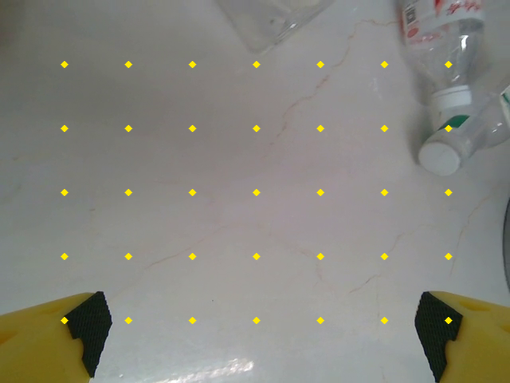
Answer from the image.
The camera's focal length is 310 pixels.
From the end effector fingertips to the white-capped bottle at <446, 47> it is 315 mm.
